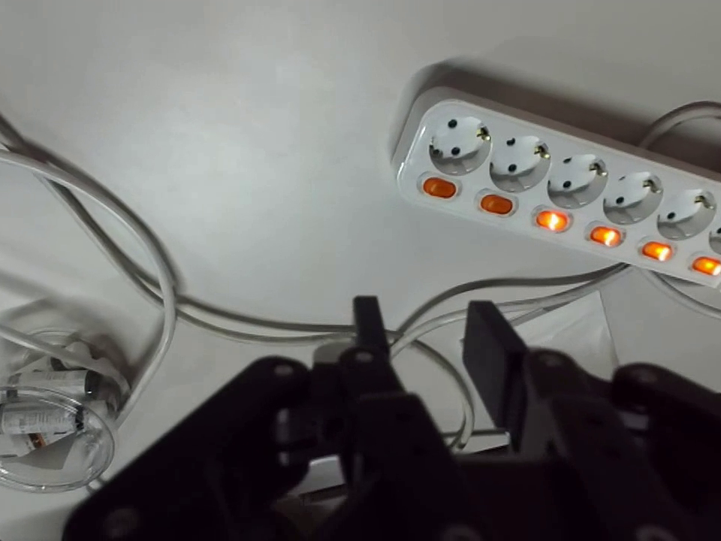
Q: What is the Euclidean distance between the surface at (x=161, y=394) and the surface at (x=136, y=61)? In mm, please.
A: 293 mm
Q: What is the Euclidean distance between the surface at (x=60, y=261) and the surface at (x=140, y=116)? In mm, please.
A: 139 mm
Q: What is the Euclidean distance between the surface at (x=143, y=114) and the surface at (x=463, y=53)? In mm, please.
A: 216 mm
